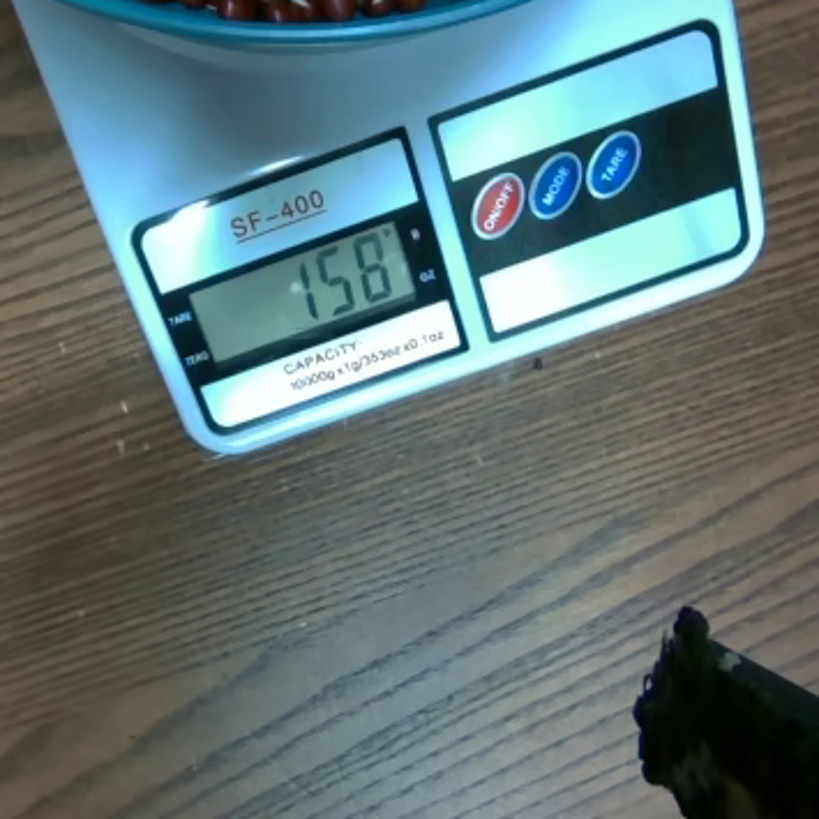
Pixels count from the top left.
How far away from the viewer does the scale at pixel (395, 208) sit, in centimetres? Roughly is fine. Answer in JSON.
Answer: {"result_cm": 18}
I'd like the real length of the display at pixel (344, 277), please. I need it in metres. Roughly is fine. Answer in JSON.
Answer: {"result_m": 0.05}
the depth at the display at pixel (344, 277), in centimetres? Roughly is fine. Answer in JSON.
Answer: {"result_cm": 18}
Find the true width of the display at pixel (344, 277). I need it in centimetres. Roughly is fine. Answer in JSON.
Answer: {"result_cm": 2}
